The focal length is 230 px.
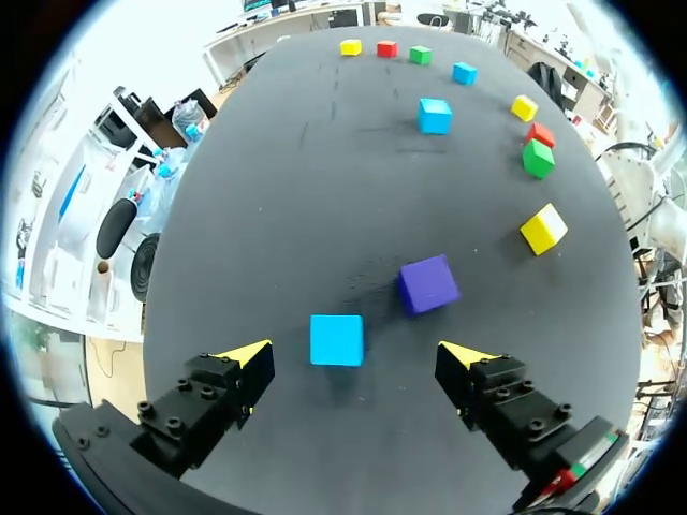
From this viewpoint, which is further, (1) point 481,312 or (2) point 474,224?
(2) point 474,224

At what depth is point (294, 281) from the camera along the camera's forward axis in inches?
6.74

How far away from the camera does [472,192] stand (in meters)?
0.183

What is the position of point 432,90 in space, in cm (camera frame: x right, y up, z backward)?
(11.3, 24.9, -24.3)

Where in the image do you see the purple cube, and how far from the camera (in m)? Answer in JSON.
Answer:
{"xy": [428, 283], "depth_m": 0.131}

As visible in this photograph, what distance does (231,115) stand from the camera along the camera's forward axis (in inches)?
10.62

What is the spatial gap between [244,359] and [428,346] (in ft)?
0.396

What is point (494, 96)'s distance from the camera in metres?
0.239

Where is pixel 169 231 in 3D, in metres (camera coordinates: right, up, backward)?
(-0.225, 0.038, -0.205)

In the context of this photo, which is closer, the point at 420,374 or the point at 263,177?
the point at 420,374

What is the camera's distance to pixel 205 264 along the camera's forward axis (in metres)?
0.184

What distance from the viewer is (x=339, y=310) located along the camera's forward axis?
16.1 centimetres

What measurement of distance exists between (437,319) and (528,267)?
0.100 m

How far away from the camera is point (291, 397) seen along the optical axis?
0.142 meters

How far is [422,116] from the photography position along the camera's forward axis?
19.7cm

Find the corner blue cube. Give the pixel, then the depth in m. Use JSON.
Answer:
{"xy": [335, 339], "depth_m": 0.126}

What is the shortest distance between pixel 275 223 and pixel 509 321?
21.4 cm

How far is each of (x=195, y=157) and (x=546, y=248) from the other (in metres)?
0.433

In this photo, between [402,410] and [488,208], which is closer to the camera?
[402,410]
